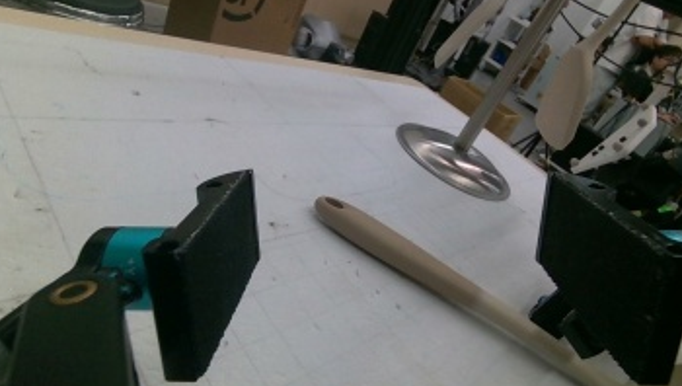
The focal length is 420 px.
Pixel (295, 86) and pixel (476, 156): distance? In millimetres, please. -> 226
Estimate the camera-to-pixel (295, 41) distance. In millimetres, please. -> 2495
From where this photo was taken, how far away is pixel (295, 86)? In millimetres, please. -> 469
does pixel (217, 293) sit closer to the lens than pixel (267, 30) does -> yes
